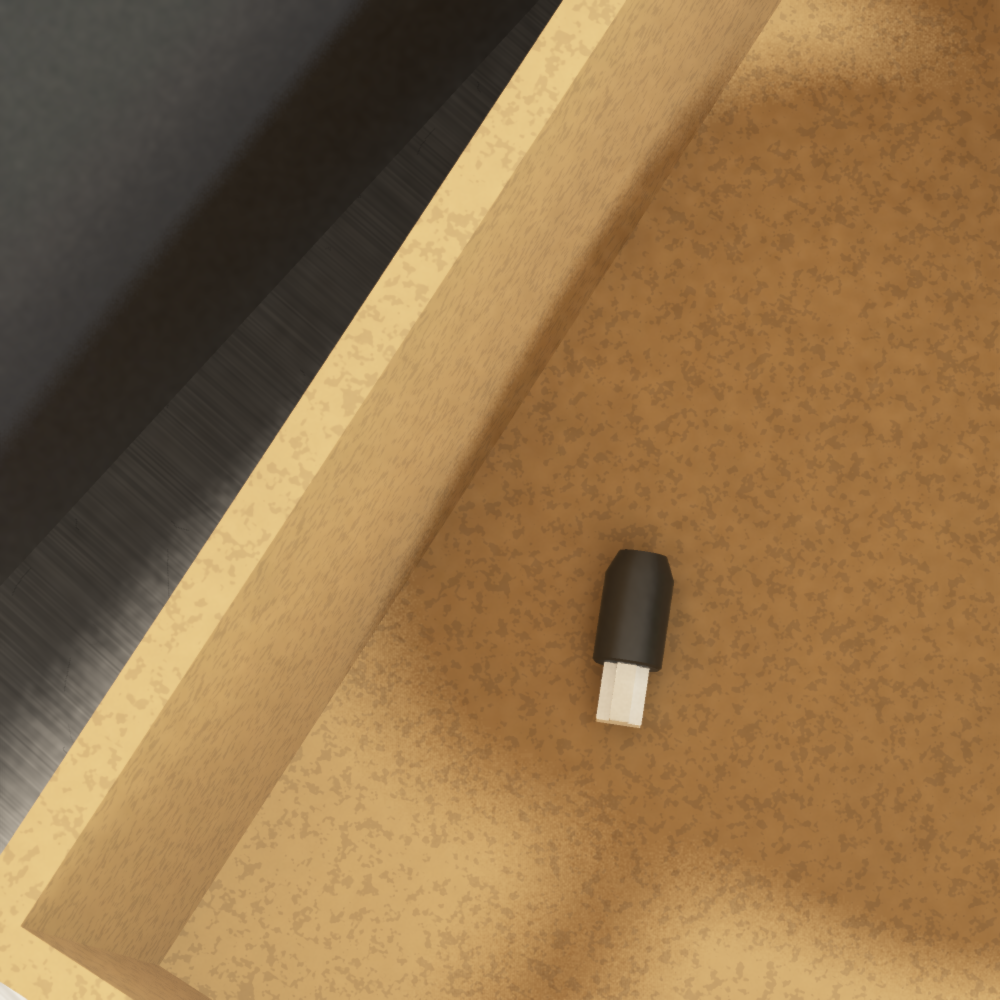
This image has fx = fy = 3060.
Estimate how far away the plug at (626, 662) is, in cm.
78.7
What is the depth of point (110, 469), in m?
0.81
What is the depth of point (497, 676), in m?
0.79
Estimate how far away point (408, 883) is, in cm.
78.3
